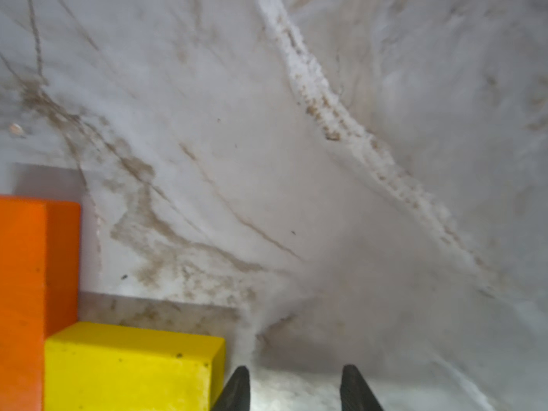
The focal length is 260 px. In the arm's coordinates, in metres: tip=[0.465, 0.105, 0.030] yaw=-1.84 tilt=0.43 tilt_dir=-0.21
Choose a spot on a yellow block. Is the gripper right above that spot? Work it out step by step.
Yellow block: at (137, 380)
Where the gripper would land: (298, 365)
Error right in the image ≈ -0.057 m
Error up in the image ≈ 0.001 m
Image right, in the arm's axes = (cos(yaw), sin(yaw)) = (cos(-1.84), sin(-1.84)) = (-0.266, -0.964)
Image up, in the arm's axes = (-sin(yaw), cos(yaw)) = (0.964, -0.266)
Move = error right · image right + error up · image up = -0.057 · (-0.266, -0.964) + 0.001 · (0.964, -0.266) = (0.016, 0.055) m
Goal = tip + move = (0.465, 0.105) + (0.016, 0.055) = (0.481, 0.160) m
Length of the move = √(0.016² + 0.055²) = 0.057 m
Lined up (within 0.02 m)? 0.057 ≥ 0.02, so no
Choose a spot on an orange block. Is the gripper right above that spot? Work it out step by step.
Orange block: at (21, 233)
Where the gripper would land: (298, 365)
Error right in the image ≈ -0.094 m
Error up in the image ≈ 0.049 m
Image right, in the arm's axes = (cos(yaw), sin(yaw)) = (cos(-1.84), sin(-1.84)) = (-0.266, -0.964)
Image up, in the arm's axes = (-sin(yaw), cos(yaw)) = (0.964, -0.266)
Move = error right · image right + error up · image up = -0.094 · (-0.266, -0.964) + 0.049 · (0.964, -0.266) = (0.072, 0.078) m
Goal = tip + move = (0.465, 0.105) + (0.072, 0.078) = (0.537, 0.183) m
Length of the move = √(0.072² + 0.078²) = 0.106 m
Lined up (within 0.02 m)? 0.106 ≥ 0.02, so no
